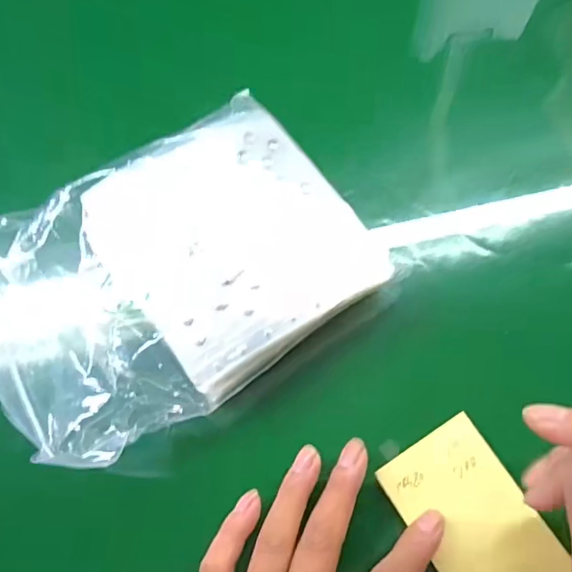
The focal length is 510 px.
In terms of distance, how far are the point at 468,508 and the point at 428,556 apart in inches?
1.31

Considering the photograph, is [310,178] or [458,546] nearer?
[458,546]

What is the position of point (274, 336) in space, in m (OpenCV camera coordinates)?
(-0.005, 0.024, 0.239)

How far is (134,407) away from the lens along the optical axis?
8.95 inches

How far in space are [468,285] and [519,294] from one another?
0.030 metres

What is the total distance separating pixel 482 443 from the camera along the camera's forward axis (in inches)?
9.28

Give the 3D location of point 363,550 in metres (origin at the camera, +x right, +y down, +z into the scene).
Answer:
(0.035, 0.119, 0.214)

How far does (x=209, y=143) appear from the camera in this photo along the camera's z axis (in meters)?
0.281

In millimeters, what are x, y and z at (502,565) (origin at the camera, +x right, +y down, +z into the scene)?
(101, 130, 214)

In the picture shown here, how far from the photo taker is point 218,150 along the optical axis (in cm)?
28.0

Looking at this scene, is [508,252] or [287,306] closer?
[287,306]

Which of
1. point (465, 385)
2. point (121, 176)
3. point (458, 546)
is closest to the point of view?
point (458, 546)

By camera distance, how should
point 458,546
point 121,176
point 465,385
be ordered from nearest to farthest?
point 458,546 → point 121,176 → point 465,385

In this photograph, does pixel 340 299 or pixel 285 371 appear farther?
pixel 285 371

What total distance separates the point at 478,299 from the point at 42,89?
132.4 centimetres

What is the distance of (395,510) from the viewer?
0.225 meters

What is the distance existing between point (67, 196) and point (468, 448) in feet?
0.778

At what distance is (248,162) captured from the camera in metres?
0.280

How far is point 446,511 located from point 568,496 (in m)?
0.070

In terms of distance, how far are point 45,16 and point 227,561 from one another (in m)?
1.352

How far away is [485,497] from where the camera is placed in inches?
8.90

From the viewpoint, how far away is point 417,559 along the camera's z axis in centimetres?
20.4

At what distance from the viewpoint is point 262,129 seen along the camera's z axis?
11.20 inches
